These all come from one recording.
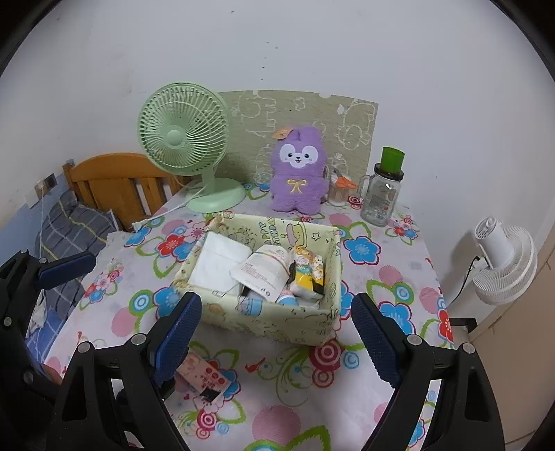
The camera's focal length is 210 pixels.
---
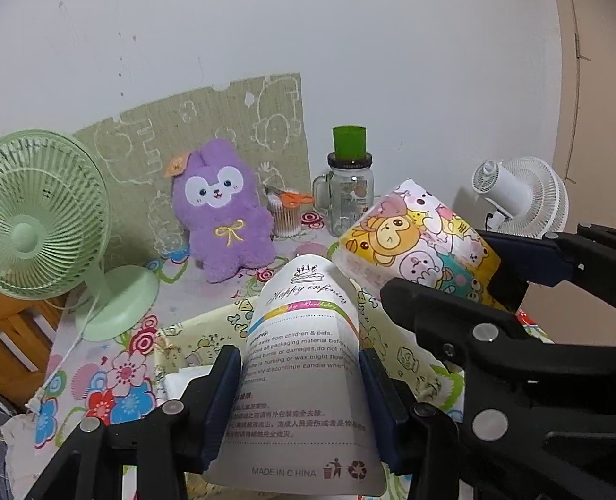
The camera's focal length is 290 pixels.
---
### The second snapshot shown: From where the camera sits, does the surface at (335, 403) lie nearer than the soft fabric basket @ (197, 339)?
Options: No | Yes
Yes

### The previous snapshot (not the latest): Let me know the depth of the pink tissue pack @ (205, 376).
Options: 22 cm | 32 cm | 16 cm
22 cm

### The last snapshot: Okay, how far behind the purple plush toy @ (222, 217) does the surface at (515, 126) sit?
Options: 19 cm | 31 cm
31 cm

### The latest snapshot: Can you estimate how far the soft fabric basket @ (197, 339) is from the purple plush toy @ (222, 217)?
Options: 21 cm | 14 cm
21 cm

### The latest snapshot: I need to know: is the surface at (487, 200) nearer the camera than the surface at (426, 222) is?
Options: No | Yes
No

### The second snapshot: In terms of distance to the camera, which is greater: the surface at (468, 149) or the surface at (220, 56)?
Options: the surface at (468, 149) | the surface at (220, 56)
the surface at (468, 149)

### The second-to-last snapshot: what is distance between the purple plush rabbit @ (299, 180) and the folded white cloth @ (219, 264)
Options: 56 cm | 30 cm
30 cm

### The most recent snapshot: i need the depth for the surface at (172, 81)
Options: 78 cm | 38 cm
38 cm

